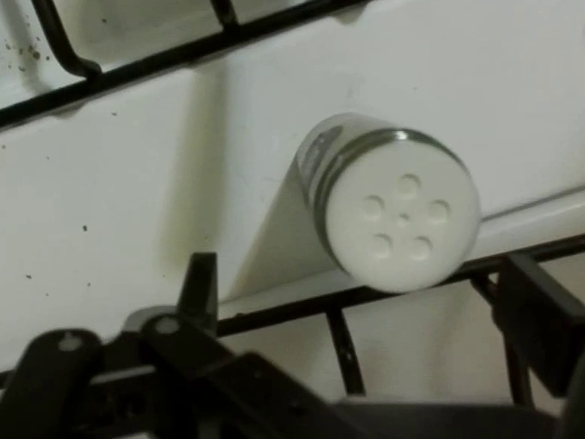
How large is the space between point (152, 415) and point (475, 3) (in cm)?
18.7

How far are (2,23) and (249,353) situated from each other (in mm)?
201

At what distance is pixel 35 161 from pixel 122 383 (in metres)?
0.141

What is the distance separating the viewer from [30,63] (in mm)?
230

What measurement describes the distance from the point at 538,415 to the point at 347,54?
155 mm

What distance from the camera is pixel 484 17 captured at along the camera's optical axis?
0.217 meters

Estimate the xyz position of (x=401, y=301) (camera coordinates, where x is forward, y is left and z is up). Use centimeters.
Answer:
(23.9, -4.6, -3.5)

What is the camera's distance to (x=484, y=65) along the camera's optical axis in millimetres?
221

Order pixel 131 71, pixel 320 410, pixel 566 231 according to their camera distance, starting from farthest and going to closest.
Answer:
pixel 566 231
pixel 131 71
pixel 320 410

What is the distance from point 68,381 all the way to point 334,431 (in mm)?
48

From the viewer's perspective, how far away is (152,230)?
0.227 m

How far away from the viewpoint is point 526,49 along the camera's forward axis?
22.1 centimetres

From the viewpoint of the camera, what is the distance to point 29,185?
220mm

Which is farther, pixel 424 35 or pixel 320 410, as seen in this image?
pixel 424 35

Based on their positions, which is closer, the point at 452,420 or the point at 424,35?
the point at 452,420

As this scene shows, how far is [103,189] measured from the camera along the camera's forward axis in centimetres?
22.2

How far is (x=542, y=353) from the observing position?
14.0cm

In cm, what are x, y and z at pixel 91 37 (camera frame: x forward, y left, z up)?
(22.9, 8.5, 7.7)

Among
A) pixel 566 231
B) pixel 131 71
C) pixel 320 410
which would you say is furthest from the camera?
pixel 566 231

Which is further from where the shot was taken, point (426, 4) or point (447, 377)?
point (447, 377)

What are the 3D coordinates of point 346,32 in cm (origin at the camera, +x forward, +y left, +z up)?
(21.4, -2.0, 7.2)

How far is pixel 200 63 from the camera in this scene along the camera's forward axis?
0.214 meters

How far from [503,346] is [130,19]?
0.212 m
